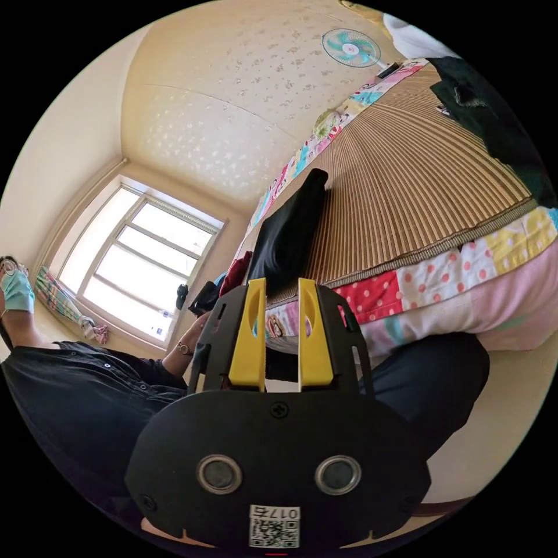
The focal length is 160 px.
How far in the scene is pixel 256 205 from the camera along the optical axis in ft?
6.509

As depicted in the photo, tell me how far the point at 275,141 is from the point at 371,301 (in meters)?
1.706

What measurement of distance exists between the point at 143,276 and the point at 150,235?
543mm

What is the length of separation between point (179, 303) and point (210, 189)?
1.494 m

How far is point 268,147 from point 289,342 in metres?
1.719

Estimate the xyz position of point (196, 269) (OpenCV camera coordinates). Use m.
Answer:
(-1.036, -0.196, 1.859)

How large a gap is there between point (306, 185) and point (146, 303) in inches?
78.96

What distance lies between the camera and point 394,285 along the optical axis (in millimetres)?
151

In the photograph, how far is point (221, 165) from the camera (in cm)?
151.5

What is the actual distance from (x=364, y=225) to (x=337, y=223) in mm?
71

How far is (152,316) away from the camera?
1498mm

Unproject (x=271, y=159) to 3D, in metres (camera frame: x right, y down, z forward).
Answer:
(-0.092, -1.271, 1.375)

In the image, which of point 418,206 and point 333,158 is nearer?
point 418,206

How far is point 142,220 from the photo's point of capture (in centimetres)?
163.8

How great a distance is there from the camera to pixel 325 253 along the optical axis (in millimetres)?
279

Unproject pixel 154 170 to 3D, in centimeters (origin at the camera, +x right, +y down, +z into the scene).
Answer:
(-178.8, -163.3, 155.6)

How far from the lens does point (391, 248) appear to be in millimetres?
162

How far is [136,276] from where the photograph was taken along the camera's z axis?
4.907 ft

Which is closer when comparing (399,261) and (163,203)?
(399,261)

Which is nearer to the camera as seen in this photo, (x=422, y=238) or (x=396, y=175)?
(x=422, y=238)

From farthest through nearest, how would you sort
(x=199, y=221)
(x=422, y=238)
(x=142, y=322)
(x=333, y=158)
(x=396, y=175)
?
(x=199, y=221)
(x=142, y=322)
(x=333, y=158)
(x=396, y=175)
(x=422, y=238)

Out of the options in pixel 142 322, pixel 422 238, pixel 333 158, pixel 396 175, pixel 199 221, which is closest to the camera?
pixel 422 238

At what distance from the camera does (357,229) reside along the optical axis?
0.230m
